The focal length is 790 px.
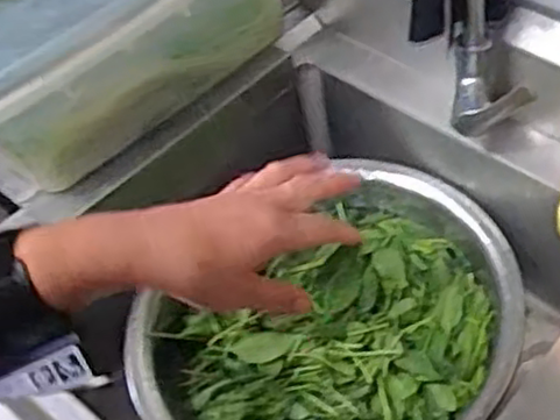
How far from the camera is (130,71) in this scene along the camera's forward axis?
97.1 cm

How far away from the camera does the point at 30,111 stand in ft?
2.823

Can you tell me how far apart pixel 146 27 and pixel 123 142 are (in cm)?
15.7

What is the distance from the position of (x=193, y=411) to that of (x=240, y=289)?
0.528m

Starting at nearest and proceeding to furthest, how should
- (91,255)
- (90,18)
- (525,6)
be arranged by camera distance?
1. (91,255)
2. (525,6)
3. (90,18)

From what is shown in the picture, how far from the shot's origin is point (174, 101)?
40.59 inches

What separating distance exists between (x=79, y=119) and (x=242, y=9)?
0.798 feet

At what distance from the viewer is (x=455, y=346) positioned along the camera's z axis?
96.3 cm

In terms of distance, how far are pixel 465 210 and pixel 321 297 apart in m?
0.220

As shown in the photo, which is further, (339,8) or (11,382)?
(339,8)

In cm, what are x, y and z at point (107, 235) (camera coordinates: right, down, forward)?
(-9.7, 1.5, 47.9)

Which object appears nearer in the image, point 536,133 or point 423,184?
point 536,133

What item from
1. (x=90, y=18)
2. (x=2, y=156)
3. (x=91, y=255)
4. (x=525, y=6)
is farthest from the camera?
(x=2, y=156)

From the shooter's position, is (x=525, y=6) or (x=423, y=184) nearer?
(x=525, y=6)

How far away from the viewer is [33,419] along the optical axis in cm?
80.4

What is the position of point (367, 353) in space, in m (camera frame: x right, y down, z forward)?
(0.106, 0.172, 0.954)

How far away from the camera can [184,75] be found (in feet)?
3.342

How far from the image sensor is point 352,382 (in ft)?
3.091

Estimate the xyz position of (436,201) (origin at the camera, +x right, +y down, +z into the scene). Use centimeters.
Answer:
(20.8, -1.1, 104.2)

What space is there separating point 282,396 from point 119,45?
44.7cm

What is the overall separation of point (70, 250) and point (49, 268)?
16 millimetres

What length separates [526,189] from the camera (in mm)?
975

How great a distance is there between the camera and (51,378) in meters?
0.485
